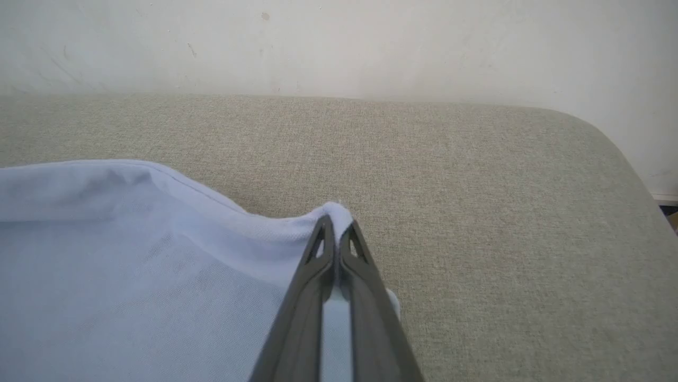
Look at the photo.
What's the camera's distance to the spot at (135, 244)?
18.8 centimeters
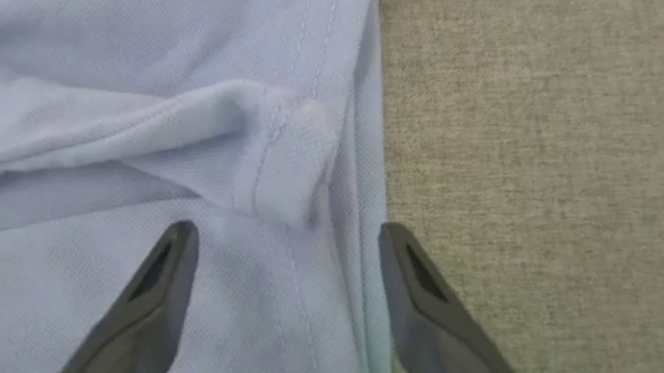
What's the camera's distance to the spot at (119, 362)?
7.0 centimeters
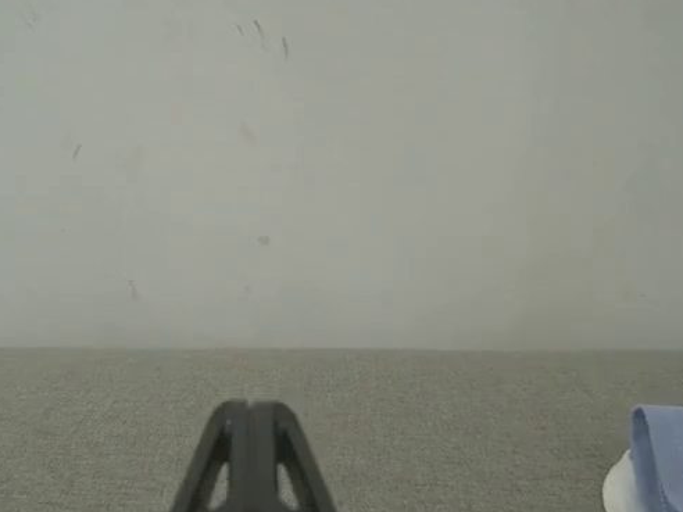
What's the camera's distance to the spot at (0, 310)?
63.6 centimeters
